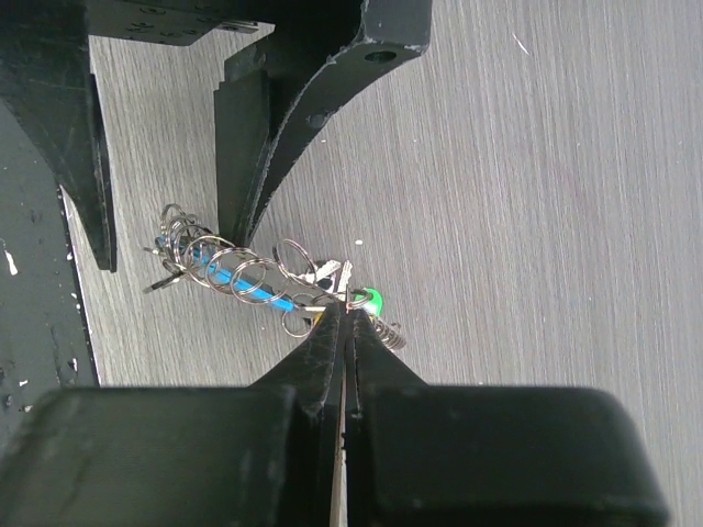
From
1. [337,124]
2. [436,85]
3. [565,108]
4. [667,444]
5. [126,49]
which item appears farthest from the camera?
[667,444]

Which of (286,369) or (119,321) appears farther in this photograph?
(119,321)

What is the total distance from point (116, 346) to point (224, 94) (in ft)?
0.64

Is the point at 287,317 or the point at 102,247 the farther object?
the point at 287,317

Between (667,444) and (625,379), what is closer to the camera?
(625,379)

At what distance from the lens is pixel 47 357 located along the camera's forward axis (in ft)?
0.85

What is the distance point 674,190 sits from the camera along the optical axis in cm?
47.1

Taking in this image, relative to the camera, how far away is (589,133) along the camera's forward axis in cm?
41.9

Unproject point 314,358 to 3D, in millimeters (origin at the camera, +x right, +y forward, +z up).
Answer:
(-8, 94, -21)

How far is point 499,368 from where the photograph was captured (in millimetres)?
389

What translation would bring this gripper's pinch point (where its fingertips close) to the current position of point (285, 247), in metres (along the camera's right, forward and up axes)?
(-0.046, 0.161, 0.029)

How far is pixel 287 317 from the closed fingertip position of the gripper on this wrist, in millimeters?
171

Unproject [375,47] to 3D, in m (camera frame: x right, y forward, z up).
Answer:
(0.005, 0.095, 0.048)

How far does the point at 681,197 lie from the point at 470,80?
11.80 inches

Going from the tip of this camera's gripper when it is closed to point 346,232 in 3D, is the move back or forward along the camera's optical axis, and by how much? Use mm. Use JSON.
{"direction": "forward", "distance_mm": 179}

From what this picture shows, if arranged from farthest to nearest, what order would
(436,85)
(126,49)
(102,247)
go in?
(436,85)
(126,49)
(102,247)

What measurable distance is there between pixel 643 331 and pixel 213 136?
0.47 meters

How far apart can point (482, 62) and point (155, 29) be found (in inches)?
12.27

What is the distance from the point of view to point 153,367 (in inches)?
11.07

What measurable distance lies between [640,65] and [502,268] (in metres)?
0.27

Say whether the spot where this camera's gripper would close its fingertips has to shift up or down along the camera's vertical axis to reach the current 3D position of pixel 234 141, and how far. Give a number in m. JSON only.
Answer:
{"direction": "up", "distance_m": 0.061}

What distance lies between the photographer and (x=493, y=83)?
37.4 centimetres

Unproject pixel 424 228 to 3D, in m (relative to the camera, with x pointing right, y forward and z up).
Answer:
(0.059, 0.354, 0.028)

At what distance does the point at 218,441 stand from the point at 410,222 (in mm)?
325

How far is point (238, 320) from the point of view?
30.1 cm

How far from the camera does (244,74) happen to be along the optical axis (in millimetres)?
143

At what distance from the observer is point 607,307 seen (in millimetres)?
438
